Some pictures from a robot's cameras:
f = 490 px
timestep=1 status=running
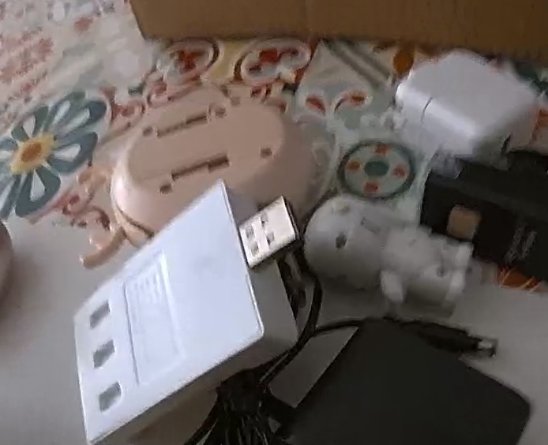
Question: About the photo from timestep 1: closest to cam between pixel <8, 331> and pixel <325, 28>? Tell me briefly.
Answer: Pixel <8, 331>, by the look of it.

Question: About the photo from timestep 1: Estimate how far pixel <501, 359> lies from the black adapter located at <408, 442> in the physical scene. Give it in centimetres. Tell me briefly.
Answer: About 5.1cm apart.

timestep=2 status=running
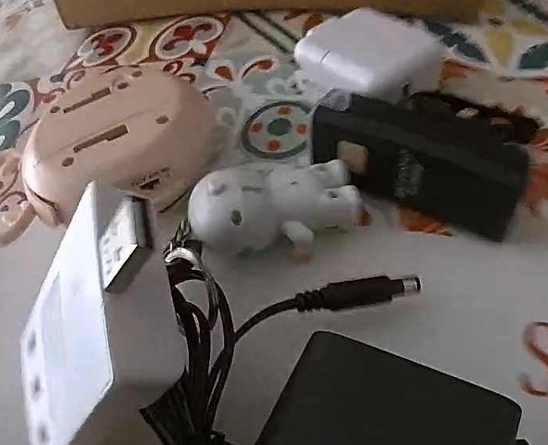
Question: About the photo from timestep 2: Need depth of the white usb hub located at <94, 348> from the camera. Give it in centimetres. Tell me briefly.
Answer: 9.1cm.

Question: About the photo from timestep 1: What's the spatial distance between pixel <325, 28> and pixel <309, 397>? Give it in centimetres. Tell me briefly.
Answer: Close to 19.4cm.

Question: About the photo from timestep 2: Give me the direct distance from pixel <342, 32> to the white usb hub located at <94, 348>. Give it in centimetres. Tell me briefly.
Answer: It's about 14.2cm.

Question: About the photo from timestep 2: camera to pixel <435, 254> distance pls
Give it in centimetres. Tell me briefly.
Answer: Close to 14.8cm.

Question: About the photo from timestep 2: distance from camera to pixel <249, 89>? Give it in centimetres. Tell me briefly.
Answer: 20.7cm.

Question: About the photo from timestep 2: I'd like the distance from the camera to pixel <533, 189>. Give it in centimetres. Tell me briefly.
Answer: It's roughly 15.8cm from the lens.

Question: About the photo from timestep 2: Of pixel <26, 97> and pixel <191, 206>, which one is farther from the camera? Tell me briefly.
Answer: Pixel <26, 97> is further.

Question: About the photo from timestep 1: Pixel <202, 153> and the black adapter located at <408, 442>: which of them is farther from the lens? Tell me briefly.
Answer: Pixel <202, 153> is further.

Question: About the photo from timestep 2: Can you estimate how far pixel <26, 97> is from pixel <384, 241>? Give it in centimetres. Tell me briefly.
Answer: Somewhere around 21.2cm.

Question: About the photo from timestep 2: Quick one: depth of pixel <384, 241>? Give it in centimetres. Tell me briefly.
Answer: I'd estimate 15.4cm.

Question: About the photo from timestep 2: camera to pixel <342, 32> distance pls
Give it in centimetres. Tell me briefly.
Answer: Estimated at 17.6cm.

